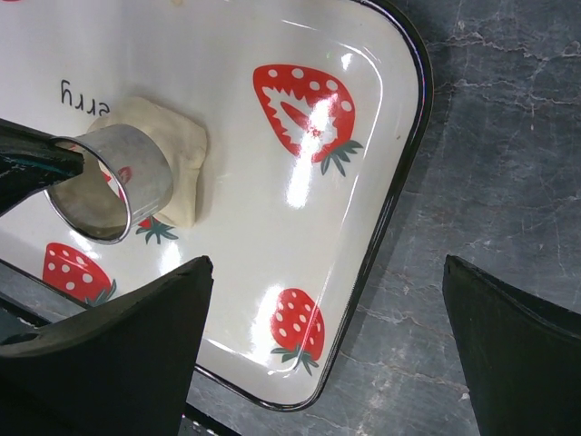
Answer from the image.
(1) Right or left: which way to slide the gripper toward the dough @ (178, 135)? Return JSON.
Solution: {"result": "left"}
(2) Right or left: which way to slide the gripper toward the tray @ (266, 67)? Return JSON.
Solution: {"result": "left"}
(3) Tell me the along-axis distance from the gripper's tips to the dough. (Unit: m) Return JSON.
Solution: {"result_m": 0.101}
